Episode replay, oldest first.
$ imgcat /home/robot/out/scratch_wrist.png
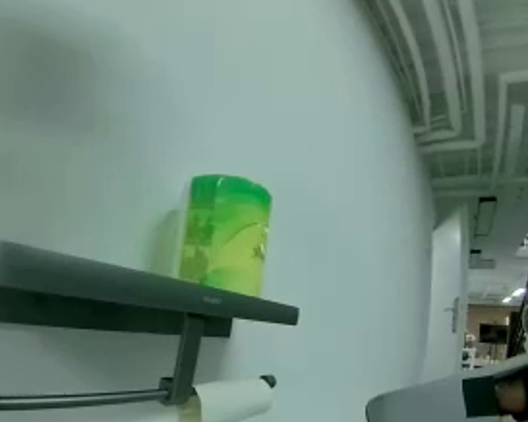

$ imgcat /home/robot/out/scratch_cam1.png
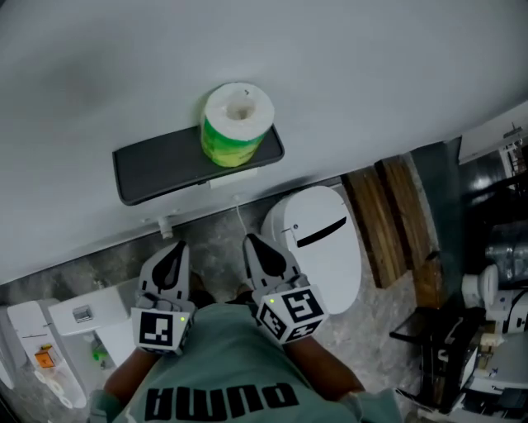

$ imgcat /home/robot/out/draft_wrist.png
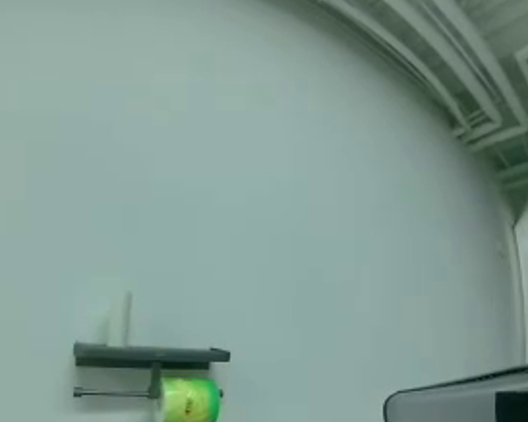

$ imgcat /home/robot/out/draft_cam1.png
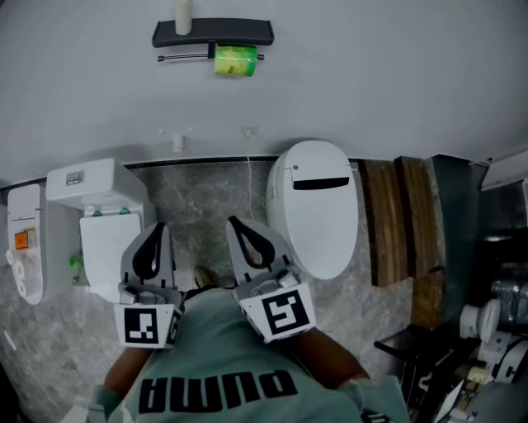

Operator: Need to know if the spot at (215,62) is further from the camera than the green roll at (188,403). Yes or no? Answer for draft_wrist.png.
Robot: yes
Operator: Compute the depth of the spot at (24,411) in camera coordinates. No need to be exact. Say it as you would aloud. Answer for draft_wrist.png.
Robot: thirty-two centimetres
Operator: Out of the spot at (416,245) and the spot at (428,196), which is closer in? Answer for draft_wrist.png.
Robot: the spot at (416,245)
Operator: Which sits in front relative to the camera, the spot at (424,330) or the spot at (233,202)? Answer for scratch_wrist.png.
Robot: the spot at (233,202)
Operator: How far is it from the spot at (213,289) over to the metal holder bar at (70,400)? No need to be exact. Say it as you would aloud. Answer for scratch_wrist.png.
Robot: twelve centimetres
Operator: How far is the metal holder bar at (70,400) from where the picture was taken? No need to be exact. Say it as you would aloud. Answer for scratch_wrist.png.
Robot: twelve centimetres
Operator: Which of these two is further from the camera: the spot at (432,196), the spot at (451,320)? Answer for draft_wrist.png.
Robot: the spot at (432,196)
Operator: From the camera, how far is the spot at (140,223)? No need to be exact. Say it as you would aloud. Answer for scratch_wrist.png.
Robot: twenty-six centimetres
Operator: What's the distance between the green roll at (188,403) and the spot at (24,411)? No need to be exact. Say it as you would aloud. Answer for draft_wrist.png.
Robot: thirty-one centimetres
